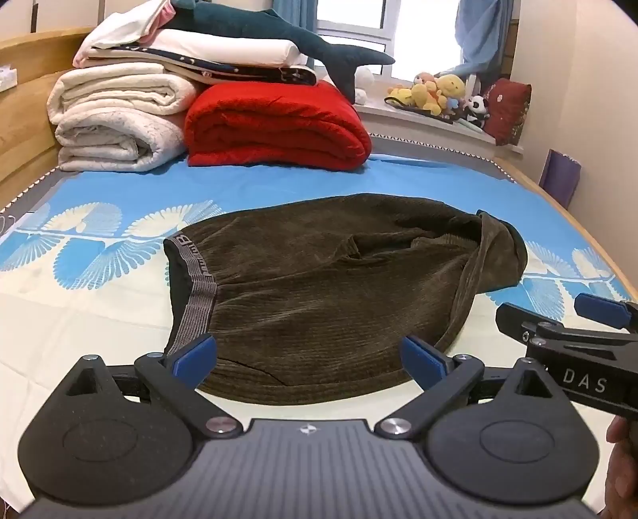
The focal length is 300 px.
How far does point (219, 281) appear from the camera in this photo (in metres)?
0.46

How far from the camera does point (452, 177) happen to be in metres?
1.01

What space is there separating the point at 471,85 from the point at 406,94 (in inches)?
19.52

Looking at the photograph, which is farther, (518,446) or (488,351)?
(488,351)

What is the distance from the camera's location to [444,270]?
496 millimetres

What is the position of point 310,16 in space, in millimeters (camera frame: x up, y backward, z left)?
(1627, -1427, 10)

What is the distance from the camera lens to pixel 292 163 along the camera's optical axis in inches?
36.49

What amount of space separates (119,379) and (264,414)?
0.880 ft

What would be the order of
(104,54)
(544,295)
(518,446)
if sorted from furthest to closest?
(104,54)
(544,295)
(518,446)

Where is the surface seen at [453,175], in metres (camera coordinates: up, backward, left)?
(0.354, -1.033, -0.553)

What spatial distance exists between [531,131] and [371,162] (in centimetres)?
106.3

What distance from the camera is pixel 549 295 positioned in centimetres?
52.5

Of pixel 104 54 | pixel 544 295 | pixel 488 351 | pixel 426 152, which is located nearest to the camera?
pixel 488 351

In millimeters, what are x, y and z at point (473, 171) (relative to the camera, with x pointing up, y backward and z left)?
(415, -1118, -708)

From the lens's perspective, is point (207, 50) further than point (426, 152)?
No

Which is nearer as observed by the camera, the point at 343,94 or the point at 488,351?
the point at 488,351

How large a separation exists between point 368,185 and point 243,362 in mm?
677

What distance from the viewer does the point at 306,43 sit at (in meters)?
0.82

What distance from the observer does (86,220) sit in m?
0.59

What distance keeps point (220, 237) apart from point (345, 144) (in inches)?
20.30

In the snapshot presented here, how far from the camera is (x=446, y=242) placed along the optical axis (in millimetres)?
569

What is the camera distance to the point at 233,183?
2.575ft

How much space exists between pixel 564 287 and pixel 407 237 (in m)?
0.47
